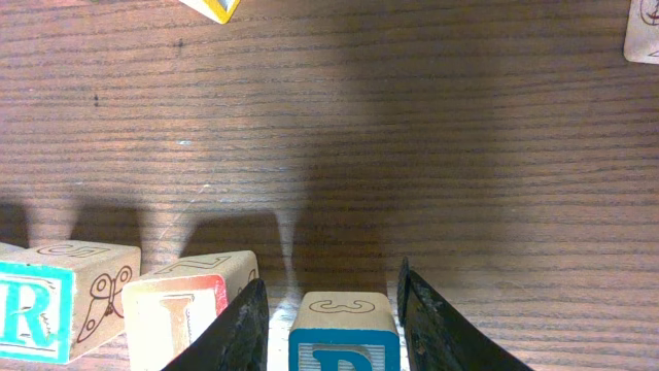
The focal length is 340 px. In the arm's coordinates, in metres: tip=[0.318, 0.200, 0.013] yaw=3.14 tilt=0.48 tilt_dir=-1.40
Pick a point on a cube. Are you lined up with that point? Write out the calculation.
Cube: at (179, 297)
Where the gripper would land: (325, 306)
Offset right in the image ≈ -0.039 m
Offset up in the image ≈ 0.004 m
Image right, in the arm's axes = (cos(yaw), sin(yaw)) = (cos(3.14), sin(3.14)) = (-1.000, 0.002)
Image up, in the arm's axes = (-sin(yaw), cos(yaw)) = (-0.002, -1.000)
Move = offset right × image right + offset up × image up = -0.039 × (-1.000, 0.002) + 0.004 × (-0.002, -1.000) = (0.039, -0.004) m
Target = tip + move = (0.318, 0.200) + (0.039, -0.004) = (0.357, 0.196) m
Distance to move = √(0.039² + (-0.004)²) = 0.039 m
Lined up (within 0.02 m)? 0.039 ≥ 0.02, so no
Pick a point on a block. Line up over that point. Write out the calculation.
Block: at (344, 334)
Where the gripper would land: (325, 306)
Offset right in the image ≈ 0.006 m
Offset up in the image ≈ -0.004 m
Image right, in the arm's axes = (cos(yaw), sin(yaw)) = (cos(3.14), sin(3.14)) = (-1.000, 0.002)
Image up, in the arm's axes = (-sin(yaw), cos(yaw)) = (-0.002, -1.000)
Move = offset right × image right + offset up × image up = 0.006 × (-1.000, 0.002) + (-0.004) × (-0.002, -1.000) = (-0.006, 0.004) m
Target = tip + move = (0.318, 0.200) + (-0.006, 0.004) = (0.312, 0.204) m
Distance to move = √((-0.006)² + 0.004²) = 0.007 m
Lined up already (within 0.02 m)? 0.007 < 0.02, so yes
